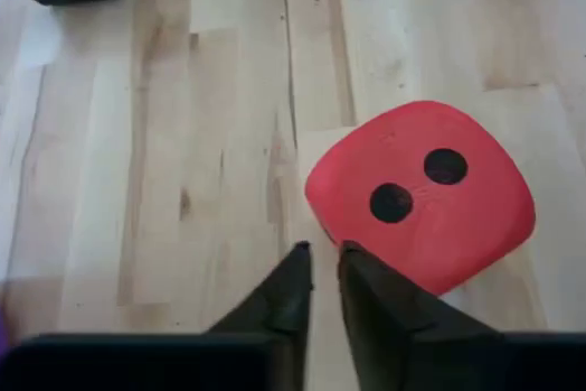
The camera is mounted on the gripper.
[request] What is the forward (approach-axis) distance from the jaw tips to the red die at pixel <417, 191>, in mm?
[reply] Roughly 39 mm ahead of the tips.
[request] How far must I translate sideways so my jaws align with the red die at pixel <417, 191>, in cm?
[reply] Approximately 3.9 cm to the right.
